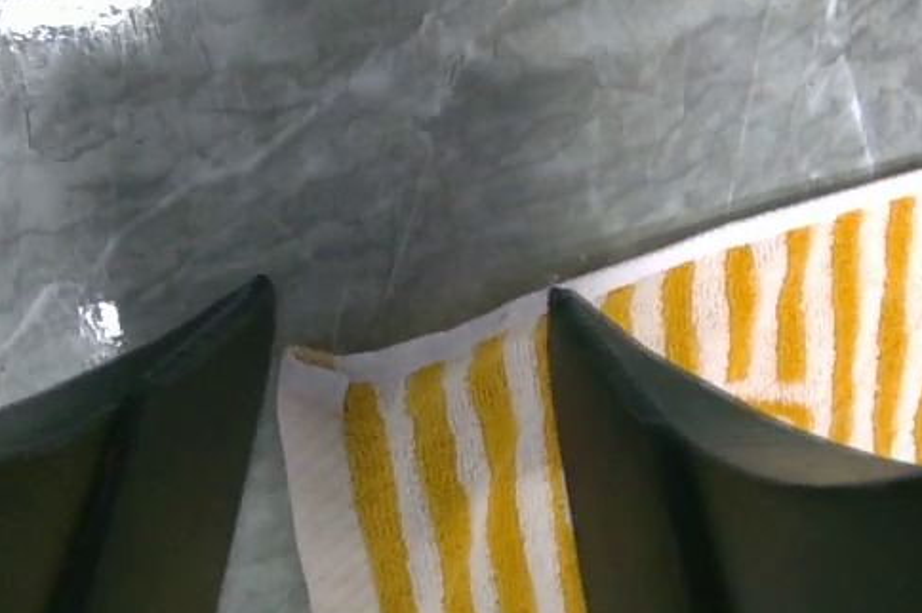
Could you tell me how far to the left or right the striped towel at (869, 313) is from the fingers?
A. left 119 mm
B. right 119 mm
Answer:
B
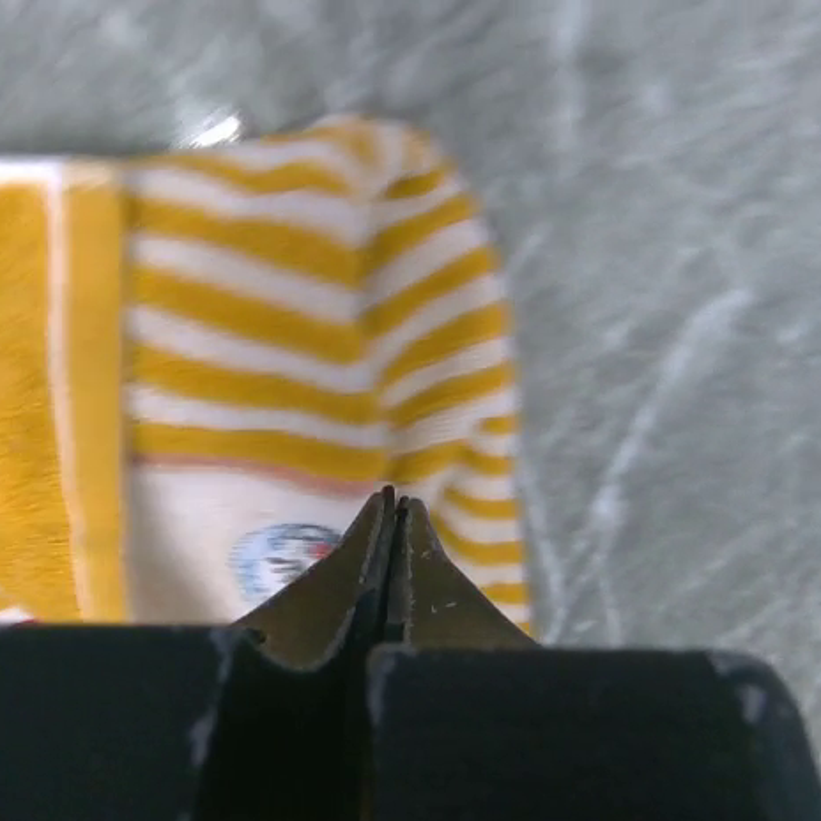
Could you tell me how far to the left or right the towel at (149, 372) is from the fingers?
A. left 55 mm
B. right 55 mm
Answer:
A
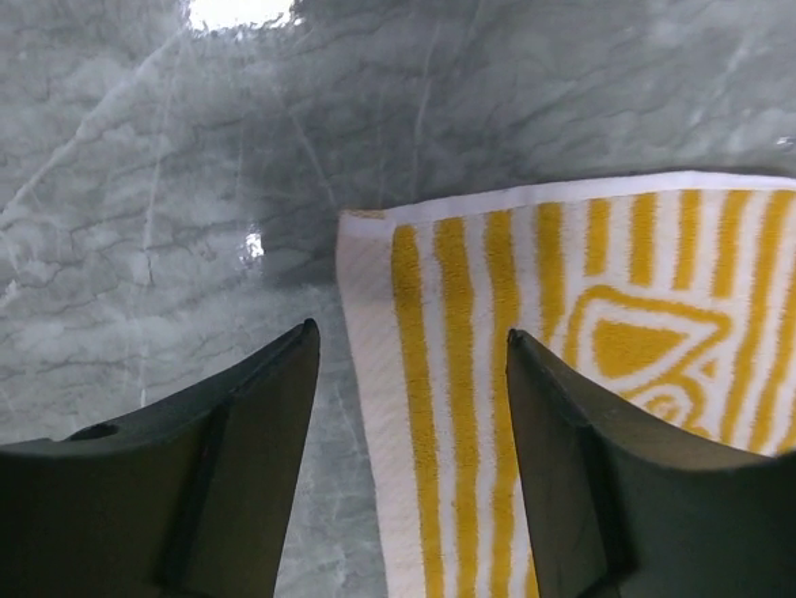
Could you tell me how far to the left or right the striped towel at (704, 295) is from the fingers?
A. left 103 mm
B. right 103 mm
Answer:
B
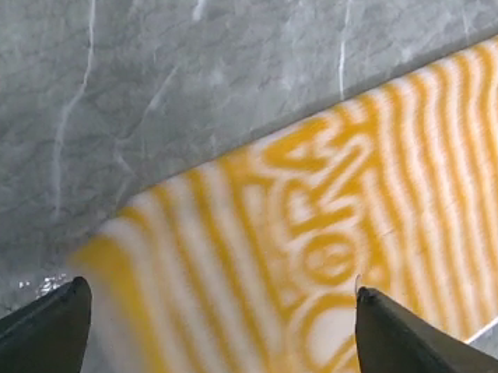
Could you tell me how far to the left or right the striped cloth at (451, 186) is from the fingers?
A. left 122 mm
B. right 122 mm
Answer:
B
